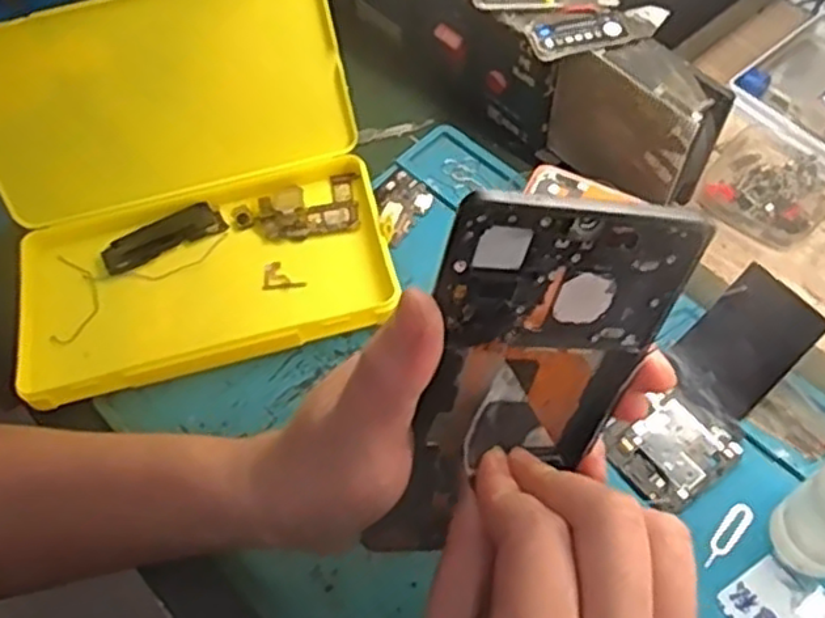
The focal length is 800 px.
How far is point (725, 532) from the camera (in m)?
0.340
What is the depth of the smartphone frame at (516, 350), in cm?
26.4
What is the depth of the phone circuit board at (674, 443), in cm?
36.2
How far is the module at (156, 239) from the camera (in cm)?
43.7
